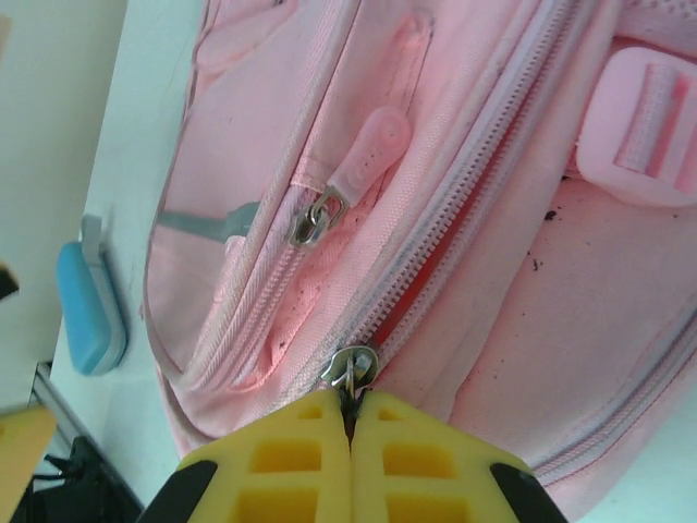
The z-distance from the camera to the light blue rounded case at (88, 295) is 49 centimeters.
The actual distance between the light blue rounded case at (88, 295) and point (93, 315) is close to 3 centimeters.
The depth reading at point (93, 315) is 48 centimeters.
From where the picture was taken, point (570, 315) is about 14 centimeters away.
